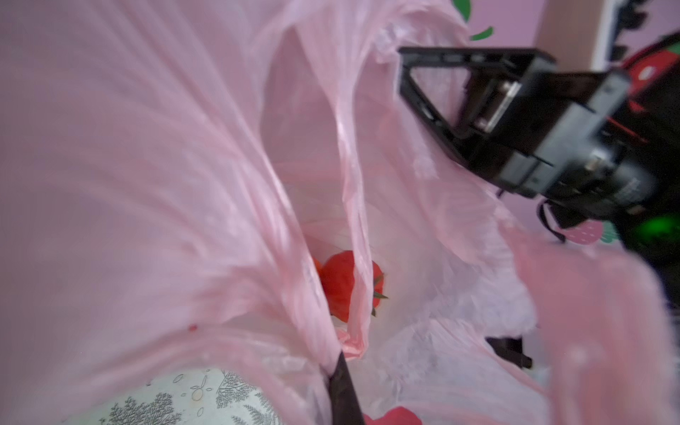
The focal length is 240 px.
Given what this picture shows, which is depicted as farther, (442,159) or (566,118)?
(442,159)

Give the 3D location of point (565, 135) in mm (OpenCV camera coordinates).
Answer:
(122, -43, 122)

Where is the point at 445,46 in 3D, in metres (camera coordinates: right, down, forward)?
(0.068, -0.097, 0.140)

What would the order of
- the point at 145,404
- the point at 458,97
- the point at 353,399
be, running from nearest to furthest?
the point at 353,399 < the point at 458,97 < the point at 145,404

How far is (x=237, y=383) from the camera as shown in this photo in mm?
250

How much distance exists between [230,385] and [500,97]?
0.321 metres

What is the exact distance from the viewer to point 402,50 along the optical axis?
0.428ft

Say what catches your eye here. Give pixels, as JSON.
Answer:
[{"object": "red tomato", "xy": [338, 283]}]

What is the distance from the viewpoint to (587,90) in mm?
117

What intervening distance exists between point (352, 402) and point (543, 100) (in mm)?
170

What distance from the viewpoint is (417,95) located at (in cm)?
14.4

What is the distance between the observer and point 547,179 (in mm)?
132

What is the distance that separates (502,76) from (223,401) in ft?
1.098

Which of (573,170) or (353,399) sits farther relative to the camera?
(573,170)

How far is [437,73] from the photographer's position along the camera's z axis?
0.473ft

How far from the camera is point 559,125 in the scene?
0.121 metres

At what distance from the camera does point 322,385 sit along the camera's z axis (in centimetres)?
7.2

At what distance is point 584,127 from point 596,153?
0.042 m
